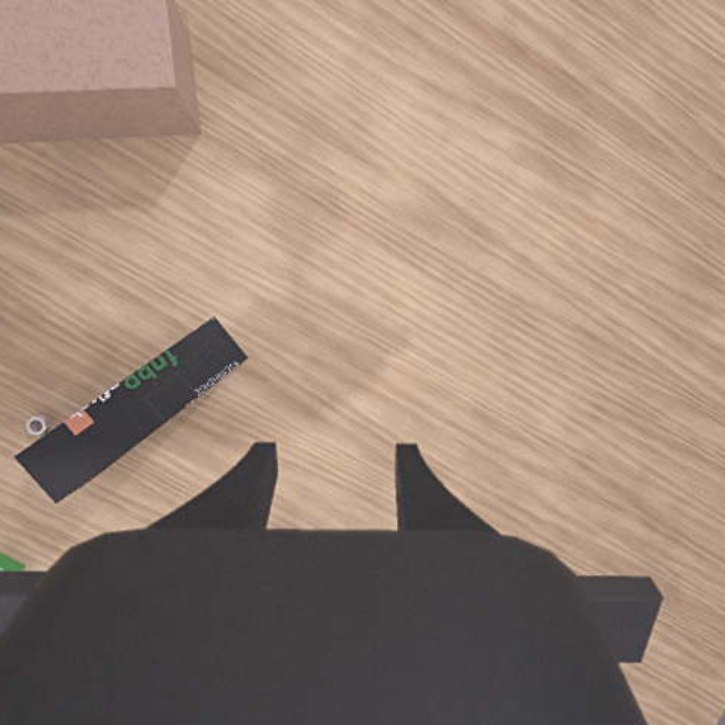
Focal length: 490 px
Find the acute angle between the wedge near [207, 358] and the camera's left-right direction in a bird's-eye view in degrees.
38 degrees.
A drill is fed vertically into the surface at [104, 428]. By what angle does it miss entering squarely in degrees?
16 degrees.
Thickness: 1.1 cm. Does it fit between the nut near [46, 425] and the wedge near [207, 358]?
No.
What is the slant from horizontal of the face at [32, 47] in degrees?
0 degrees.
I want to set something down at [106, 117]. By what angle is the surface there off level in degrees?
90 degrees.
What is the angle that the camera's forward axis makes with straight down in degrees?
7 degrees.
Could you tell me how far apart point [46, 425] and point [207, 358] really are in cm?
12.4 cm.
